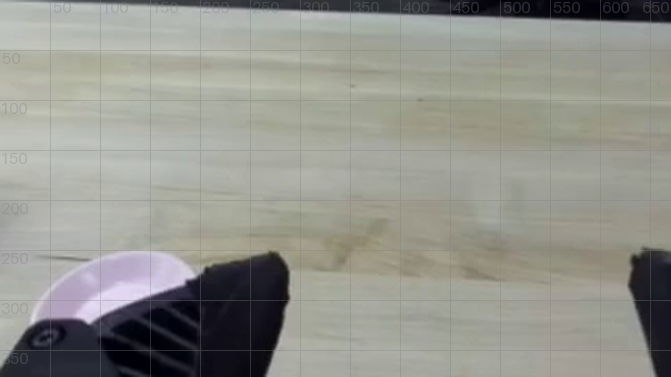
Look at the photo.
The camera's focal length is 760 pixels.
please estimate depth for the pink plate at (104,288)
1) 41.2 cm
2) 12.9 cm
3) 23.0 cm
1
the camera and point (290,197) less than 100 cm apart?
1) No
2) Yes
2
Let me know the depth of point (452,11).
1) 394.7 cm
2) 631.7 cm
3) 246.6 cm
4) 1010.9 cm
3
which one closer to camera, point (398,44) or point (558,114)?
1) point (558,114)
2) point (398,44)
1
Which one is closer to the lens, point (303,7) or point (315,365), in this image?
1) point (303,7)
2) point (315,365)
2
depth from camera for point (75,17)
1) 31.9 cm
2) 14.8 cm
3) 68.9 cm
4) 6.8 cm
3
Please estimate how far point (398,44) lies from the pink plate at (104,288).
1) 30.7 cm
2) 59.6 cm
1
